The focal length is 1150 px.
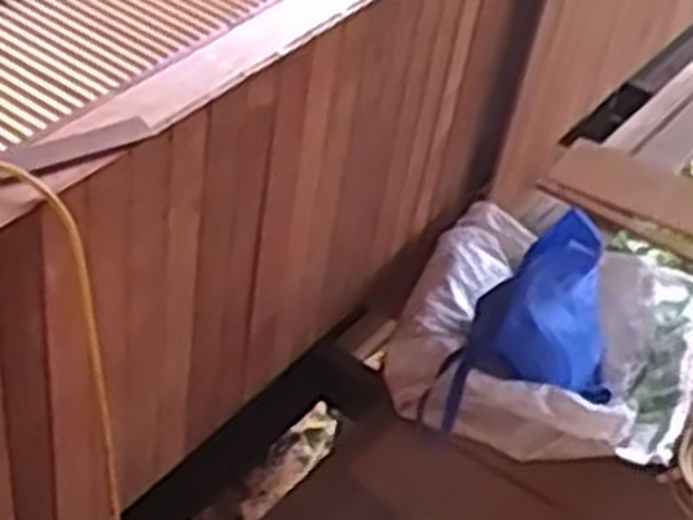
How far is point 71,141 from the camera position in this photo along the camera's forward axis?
1.212 meters

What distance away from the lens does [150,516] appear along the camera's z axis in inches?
74.30

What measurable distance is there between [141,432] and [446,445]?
512mm

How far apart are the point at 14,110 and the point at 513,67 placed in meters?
0.847

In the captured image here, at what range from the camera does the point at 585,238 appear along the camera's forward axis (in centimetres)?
182.2

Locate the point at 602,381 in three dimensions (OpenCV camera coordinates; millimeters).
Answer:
(414, 200, 1904)

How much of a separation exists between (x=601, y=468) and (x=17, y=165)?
1.043 m

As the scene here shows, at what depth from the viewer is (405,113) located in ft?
5.797

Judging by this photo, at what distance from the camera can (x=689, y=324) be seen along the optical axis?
199.9 centimetres

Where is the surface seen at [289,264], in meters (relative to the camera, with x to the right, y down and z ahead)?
(-0.084, 0.007, 1.686)

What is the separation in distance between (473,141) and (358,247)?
0.322 meters

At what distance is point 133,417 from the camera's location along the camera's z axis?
1.507 metres

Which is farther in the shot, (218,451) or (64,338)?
(218,451)

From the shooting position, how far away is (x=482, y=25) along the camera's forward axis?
1.860 m

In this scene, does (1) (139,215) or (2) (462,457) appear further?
(2) (462,457)

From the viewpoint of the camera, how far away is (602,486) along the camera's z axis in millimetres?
1779

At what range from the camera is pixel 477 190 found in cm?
214.4

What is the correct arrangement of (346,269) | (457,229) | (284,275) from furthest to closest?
(457,229)
(346,269)
(284,275)

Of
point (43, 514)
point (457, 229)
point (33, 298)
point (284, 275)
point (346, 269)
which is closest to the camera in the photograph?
point (33, 298)

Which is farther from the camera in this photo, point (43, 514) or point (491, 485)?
point (491, 485)

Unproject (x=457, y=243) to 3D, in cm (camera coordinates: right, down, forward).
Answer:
(19.4, -2.8, 206.5)

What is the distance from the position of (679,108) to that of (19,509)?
1896 mm

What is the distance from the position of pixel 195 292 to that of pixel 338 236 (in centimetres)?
35.6
